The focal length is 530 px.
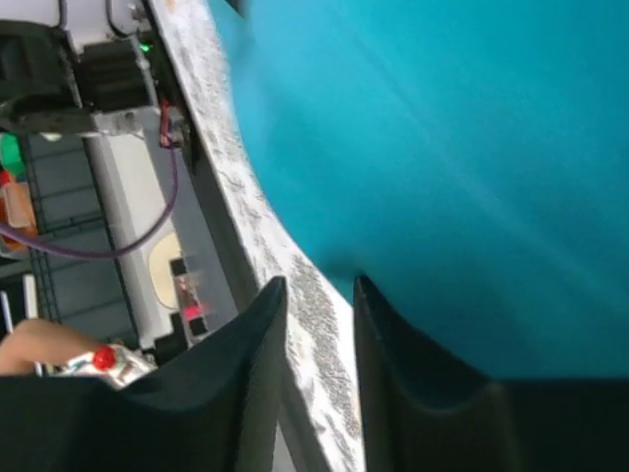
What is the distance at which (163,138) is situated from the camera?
470 mm

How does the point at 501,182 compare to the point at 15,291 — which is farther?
the point at 15,291

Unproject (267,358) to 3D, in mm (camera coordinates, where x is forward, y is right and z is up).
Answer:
(93, -8, -21)

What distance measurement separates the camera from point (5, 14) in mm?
676

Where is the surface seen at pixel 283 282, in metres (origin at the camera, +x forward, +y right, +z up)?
(0.141, -0.008, -0.012)

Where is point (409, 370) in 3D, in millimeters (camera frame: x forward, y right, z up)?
(82, 15, -21)

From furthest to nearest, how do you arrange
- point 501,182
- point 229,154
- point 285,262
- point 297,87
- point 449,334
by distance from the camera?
point 229,154 → point 285,262 → point 297,87 → point 449,334 → point 501,182

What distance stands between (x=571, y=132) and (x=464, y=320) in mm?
58

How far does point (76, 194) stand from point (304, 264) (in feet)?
8.678

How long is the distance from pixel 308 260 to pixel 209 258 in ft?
1.080

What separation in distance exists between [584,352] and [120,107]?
434 millimetres

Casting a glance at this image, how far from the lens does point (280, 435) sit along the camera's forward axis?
42.9 centimetres

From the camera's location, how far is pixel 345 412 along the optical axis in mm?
240

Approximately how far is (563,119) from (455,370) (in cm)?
4.3

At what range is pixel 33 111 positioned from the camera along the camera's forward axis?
40.3cm

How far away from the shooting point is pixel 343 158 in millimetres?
160

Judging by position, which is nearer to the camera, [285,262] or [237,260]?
[285,262]

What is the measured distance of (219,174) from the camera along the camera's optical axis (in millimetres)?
362

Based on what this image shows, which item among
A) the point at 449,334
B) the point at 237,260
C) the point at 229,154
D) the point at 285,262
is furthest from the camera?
the point at 237,260

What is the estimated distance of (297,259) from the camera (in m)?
0.240

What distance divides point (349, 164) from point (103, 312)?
96.34 inches

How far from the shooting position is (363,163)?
0.488 ft
